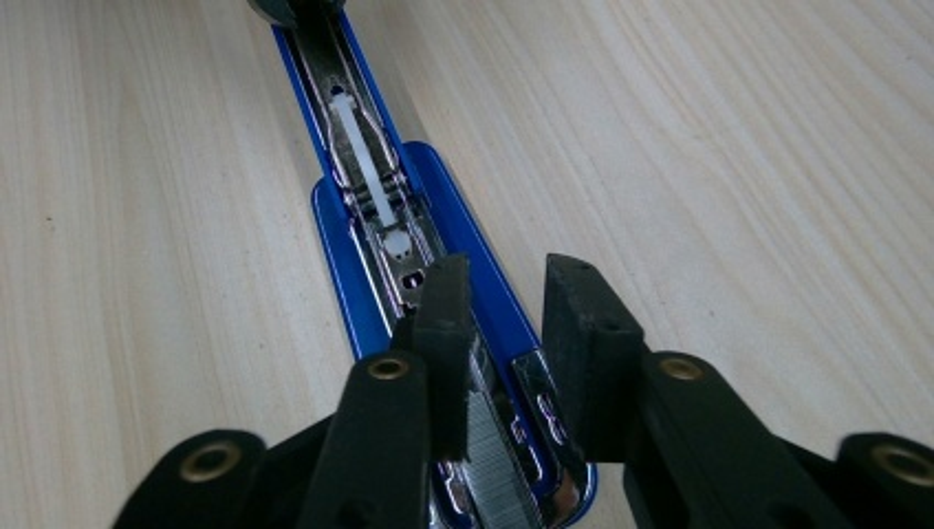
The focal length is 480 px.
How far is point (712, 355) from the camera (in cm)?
15.4
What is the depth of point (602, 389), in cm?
7.4
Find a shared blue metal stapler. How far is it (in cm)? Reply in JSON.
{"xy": [393, 219], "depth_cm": 14.3}
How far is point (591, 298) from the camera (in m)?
0.081
